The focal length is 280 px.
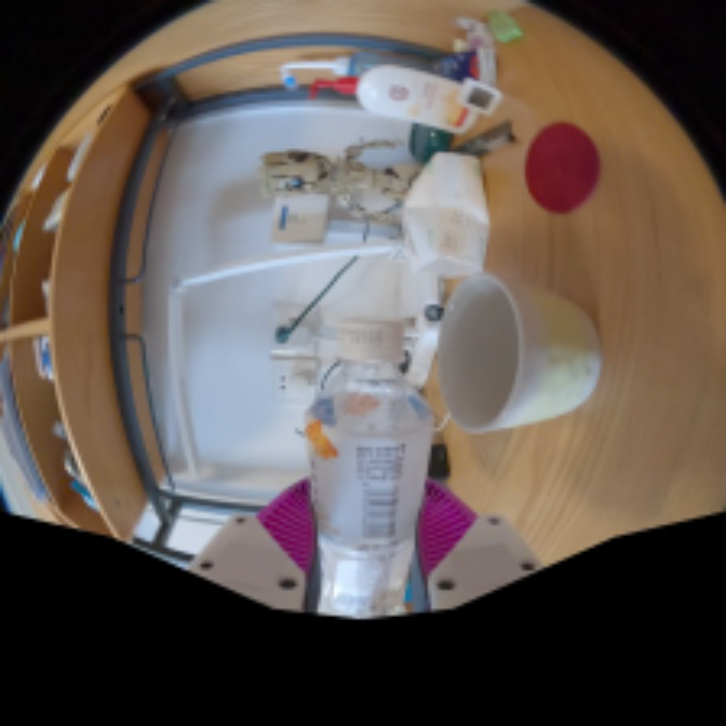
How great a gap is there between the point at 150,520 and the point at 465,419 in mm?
703

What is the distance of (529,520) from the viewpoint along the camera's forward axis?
0.18 m

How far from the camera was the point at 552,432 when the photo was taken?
176 mm

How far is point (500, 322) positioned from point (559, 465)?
4.67 inches

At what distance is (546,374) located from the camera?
4.50 inches

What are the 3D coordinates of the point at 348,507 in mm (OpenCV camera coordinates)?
(-6, 53, 94)

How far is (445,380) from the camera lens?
0.18m

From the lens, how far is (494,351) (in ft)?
0.57

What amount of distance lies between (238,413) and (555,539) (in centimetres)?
51.5

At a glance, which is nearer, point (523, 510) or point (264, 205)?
point (523, 510)

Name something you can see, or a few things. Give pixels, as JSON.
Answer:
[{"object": "pale cup", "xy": [513, 351]}, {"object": "clear plastic water bottle", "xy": [371, 487]}]

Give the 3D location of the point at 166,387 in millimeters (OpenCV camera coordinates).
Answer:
(-388, 51, 454)

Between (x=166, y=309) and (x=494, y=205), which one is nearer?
(x=494, y=205)

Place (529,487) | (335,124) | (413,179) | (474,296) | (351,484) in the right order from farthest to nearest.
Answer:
(335,124)
(413,179)
(529,487)
(474,296)
(351,484)

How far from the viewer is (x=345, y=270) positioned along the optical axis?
412 millimetres

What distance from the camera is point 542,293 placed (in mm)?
131

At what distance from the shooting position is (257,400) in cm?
48.5

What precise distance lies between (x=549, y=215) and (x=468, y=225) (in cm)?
9.3
